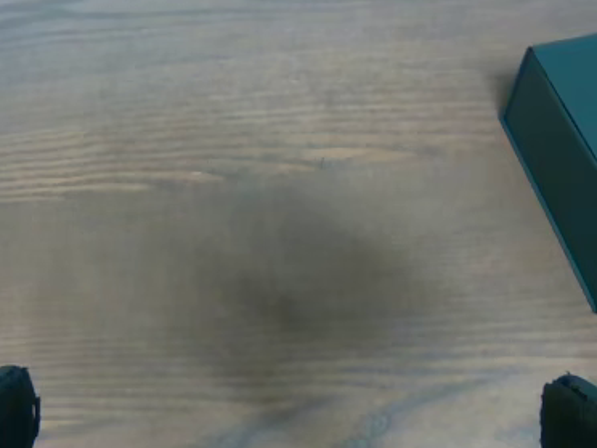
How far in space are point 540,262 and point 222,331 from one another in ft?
0.765

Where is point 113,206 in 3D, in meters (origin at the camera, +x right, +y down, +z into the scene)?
(-0.152, -0.015, 0.426)

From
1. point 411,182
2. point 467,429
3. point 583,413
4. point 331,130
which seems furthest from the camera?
point 331,130

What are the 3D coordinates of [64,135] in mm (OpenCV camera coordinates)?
(-212, -80, 468)

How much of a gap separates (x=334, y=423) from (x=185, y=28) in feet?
1.322

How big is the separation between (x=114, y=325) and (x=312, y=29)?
0.331 m

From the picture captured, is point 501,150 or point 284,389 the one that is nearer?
point 284,389

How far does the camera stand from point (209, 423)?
1.112 ft

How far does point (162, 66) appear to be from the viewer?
502mm

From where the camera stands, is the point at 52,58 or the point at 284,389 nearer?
the point at 284,389

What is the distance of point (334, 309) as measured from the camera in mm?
370

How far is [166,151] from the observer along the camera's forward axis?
1.478ft

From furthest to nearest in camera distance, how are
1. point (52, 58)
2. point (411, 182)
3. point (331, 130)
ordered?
1. point (52, 58)
2. point (331, 130)
3. point (411, 182)

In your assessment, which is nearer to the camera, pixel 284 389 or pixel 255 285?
pixel 284 389

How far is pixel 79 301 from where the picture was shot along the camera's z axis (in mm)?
387

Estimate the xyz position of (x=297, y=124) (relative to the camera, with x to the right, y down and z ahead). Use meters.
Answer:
(-0.001, -0.087, 0.454)

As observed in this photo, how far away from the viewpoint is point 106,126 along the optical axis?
1.542 ft

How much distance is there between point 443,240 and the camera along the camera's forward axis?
39.1 cm

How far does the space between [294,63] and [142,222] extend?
0.679 ft

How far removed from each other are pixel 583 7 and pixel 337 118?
27.3 centimetres

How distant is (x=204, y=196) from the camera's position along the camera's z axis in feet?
1.395

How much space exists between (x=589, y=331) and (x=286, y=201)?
0.234 m

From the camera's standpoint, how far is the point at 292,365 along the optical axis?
353 millimetres
